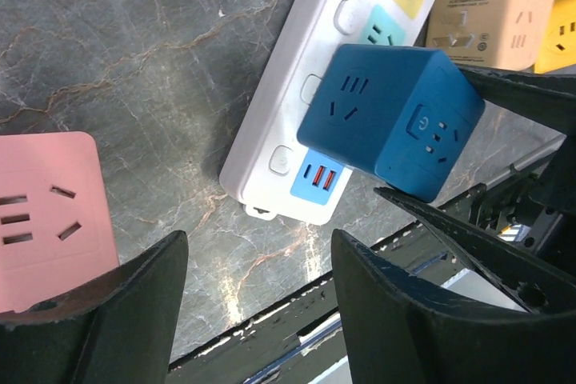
To set a cup at the far right of the pair in the image, next to which object should it go, the blue cube socket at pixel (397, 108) or the tan adapter at pixel (486, 31)? -> the tan adapter
After a quarter turn counterclockwise, is the pink adapter at pixel (15, 231) below or above the tan adapter at pixel (486, 31)? -> below
Suppose the camera faces due south. Is the pink adapter at pixel (15, 231) on the east or west side of the white power strip? -> east
To keep the blue cube socket from colliding with the white power strip, which sideways direction in the image should it not be moved, right or left? -> left
Under the rule 'ignore the tan adapter at pixel (486, 31) unless it is the nearer of it and the blue cube socket to the lens', is the tan adapter at pixel (486, 31) ignored? -> yes
If you spun the picture half a turn, which of the blue cube socket or the tan adapter at pixel (486, 31) would sit higher in the frame? -> the blue cube socket
